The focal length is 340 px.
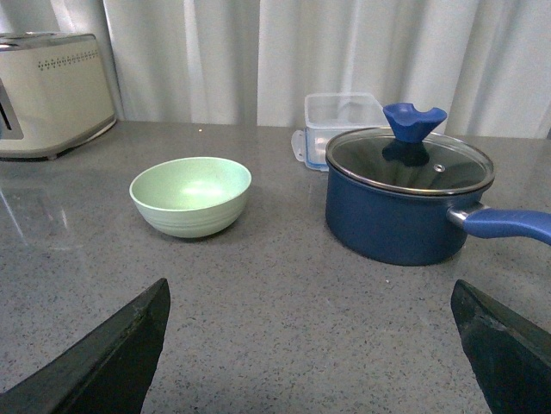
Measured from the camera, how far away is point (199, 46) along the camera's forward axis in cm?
67.6

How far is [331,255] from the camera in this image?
363 millimetres

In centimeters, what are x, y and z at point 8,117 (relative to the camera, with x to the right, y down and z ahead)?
(-42.0, -14.6, 53.2)

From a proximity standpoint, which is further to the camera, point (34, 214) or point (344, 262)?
point (34, 214)

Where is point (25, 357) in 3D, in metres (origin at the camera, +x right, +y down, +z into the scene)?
(-0.191, 0.111, 0.258)

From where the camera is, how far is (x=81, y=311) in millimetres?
296

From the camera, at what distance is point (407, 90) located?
0.689m

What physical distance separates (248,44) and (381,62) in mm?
265

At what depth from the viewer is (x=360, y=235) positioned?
1.146ft

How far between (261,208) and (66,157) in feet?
1.285

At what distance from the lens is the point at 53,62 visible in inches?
21.83

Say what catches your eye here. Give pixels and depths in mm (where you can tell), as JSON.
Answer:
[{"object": "glass lid", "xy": [409, 165]}, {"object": "blue knob", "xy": [413, 121], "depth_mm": 327}]

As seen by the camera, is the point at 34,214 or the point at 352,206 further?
the point at 34,214

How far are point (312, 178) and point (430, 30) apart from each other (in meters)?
0.371

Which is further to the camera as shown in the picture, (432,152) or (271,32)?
(271,32)

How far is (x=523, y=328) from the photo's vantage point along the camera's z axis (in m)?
0.077

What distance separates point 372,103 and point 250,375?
1.939 feet

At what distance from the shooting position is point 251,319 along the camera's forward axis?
288 millimetres
